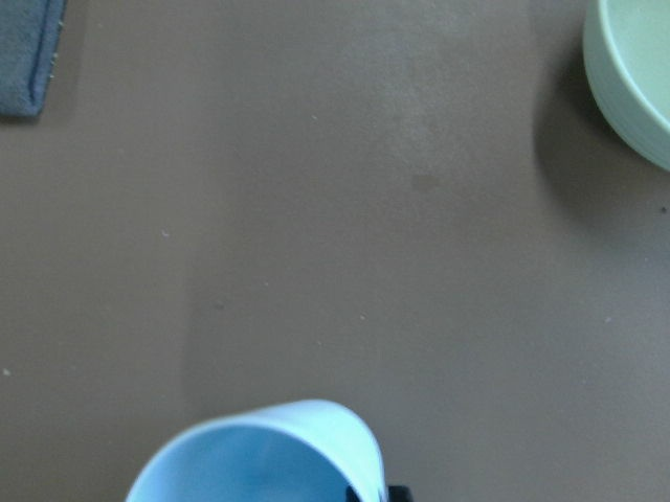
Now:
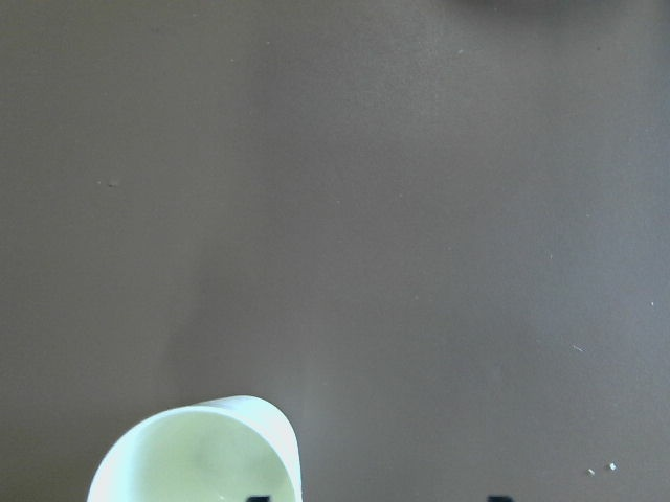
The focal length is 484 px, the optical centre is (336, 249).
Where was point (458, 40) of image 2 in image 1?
[600, 303]
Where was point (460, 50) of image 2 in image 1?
[604, 317]
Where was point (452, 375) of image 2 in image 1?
out of view
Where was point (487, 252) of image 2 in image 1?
out of view
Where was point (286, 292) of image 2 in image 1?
out of view
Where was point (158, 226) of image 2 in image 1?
out of view
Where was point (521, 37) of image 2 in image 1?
out of view
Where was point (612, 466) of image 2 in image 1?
out of view
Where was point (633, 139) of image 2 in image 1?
out of view
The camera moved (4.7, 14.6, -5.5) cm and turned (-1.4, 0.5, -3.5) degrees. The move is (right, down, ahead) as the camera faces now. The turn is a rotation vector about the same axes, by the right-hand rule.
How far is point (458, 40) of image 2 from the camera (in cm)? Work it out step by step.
Match in image 1: (600, 303)
Lens distortion: small
Without the rotation = (600, 303) rotated by (1.4, -0.5, 3.5) degrees = (590, 307)
Shift in y = 307 - 40 = 267 px
Pixels from centre = 307 - 249 = 58 px
Depth = (focal length * move down - pixels from centre * move ahead) / shift = (484 * 14.6 - 58 * (-5.5)) / 267 = (7066.4 - (-319)) / 267 = 7385.4 / 267 = 27.7 cm
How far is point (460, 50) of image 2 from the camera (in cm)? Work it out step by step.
Match in image 1: (604, 317)
Lens distortion: small
Without the rotation = (604, 317) rotated by (1.4, -0.5, 3.5) degrees = (593, 321)
Shift in y = 321 - 50 = 271 px
Pixels from centre = 321 - 249 = 72 px
Depth = (focal length * move down - pixels from centre * move ahead) / shift = (484 * 14.6 - 72 * (-5.5)) / 271 = (7066.4 - (-396)) / 271 = 7462.4 / 271 = 27.5 cm
